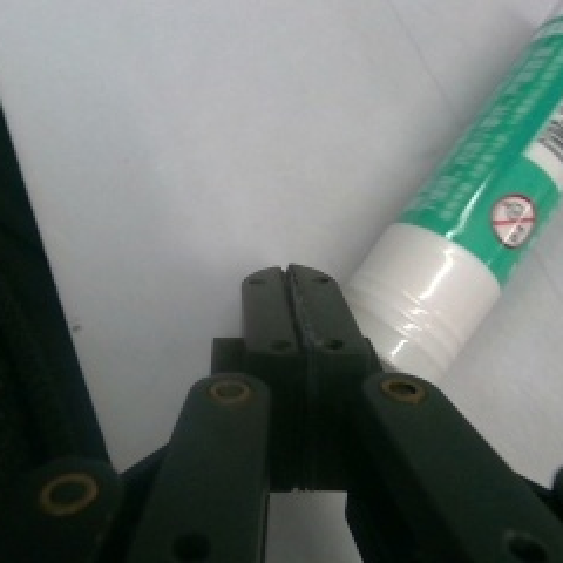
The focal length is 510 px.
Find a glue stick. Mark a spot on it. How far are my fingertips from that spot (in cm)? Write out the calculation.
Where the fingertips would meet: pixel (278, 320), depth ~ 11.2 cm
Glue stick: pixel (423, 287), depth ~ 9.3 cm
Forward = object depth - fingertip depth = 9.3 - 11.2 = -1.9 cm
Right of the fingertips ~ 2.5 cm
Down from the fingertips ~ -0.7 cm
Distance = sqrt(forward**2 + right**2 + down**2) = sqrt((-1.9)**2 + 2.5**2 + (-0.7)**2) = 3.2 cm
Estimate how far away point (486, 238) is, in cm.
9.4
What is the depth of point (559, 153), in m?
0.096
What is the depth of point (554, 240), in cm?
11.6
